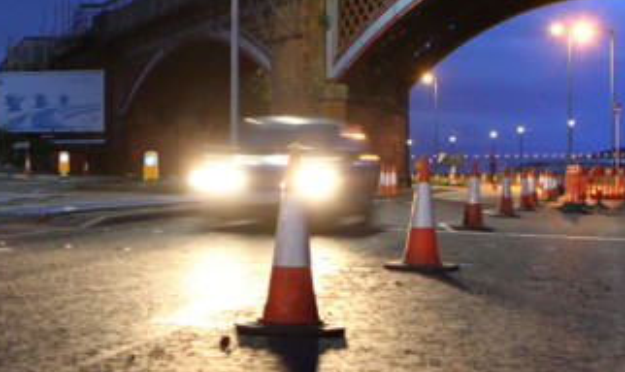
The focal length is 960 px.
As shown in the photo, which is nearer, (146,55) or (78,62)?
(146,55)

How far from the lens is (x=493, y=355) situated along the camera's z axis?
5.64 meters

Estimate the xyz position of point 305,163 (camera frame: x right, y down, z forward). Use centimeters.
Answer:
(-11, -34, 1448)

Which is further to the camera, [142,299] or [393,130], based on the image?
[393,130]

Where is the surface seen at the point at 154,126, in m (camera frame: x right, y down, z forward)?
(-10.31, -3.86, 61.81)

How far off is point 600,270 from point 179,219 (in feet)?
25.9

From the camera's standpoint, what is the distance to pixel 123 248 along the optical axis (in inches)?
430

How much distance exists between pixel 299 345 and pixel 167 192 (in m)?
22.2

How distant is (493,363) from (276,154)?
9.41 meters

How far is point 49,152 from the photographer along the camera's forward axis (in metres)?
57.9

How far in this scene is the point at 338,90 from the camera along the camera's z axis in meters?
36.6

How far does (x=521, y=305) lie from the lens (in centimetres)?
767

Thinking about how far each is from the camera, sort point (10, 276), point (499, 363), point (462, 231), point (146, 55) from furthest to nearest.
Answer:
1. point (146, 55)
2. point (462, 231)
3. point (10, 276)
4. point (499, 363)

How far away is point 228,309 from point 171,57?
46.2 metres

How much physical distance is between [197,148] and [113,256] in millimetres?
56449

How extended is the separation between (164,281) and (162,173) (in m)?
56.2

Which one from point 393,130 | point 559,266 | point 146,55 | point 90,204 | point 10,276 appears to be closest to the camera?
point 10,276

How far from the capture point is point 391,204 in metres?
25.7

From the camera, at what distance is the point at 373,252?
11.4m

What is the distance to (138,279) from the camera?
8.25m

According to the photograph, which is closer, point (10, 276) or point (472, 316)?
point (472, 316)

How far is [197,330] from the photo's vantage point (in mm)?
6026

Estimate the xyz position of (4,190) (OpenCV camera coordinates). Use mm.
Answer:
(-8448, 148, 25617)
